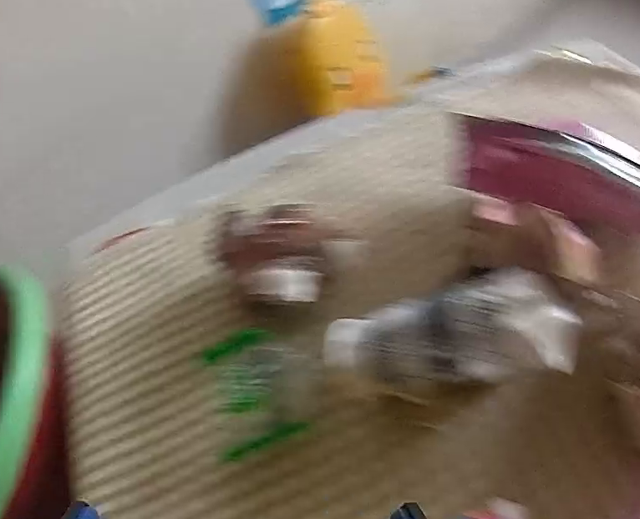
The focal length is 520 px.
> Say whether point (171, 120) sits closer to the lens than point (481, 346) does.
no
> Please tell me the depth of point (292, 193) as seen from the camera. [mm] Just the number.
344
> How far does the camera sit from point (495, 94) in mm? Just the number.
379
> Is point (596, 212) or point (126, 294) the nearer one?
point (596, 212)
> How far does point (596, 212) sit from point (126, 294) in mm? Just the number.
286
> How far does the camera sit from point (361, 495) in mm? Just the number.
205
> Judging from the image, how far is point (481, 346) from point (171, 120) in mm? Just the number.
555
